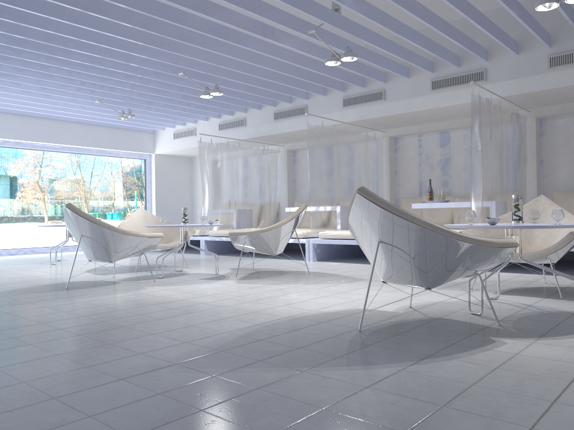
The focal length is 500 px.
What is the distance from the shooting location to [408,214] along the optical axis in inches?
97.5

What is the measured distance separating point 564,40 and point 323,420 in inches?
221

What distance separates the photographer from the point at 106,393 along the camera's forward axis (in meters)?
1.72

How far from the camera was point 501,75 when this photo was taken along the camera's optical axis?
5948mm

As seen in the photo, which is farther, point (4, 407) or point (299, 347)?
point (299, 347)

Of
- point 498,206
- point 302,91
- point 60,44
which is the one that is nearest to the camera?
point 60,44

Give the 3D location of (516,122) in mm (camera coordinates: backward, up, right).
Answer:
(-6166, 1144, 2847)

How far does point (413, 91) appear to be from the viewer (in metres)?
6.70

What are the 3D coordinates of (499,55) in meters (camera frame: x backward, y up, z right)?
(-5.96, 1.91, 2.55)

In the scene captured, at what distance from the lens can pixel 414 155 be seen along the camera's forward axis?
8.00 m

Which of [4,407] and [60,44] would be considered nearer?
[4,407]

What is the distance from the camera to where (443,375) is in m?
1.86

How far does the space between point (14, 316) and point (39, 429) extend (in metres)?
2.00

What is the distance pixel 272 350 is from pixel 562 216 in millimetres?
1846

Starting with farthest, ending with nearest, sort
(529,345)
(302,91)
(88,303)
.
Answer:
(302,91) > (88,303) > (529,345)

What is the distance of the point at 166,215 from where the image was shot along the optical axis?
10.9m

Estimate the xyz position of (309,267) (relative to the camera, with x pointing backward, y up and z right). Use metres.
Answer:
(-5.82, -0.62, 0.27)

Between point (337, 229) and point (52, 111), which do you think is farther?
point (52, 111)

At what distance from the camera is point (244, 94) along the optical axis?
25.6 ft

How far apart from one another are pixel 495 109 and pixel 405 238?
383cm

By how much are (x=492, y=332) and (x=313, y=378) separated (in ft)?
3.78

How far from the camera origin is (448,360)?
204cm

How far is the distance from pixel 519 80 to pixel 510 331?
424cm
